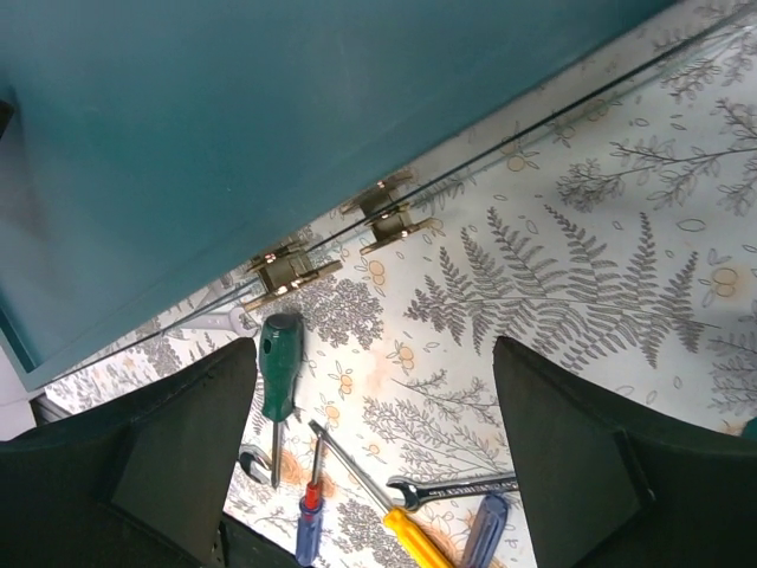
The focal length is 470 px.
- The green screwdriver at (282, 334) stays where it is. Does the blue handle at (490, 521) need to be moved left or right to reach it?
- left
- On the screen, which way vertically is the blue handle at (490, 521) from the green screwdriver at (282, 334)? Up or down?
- down
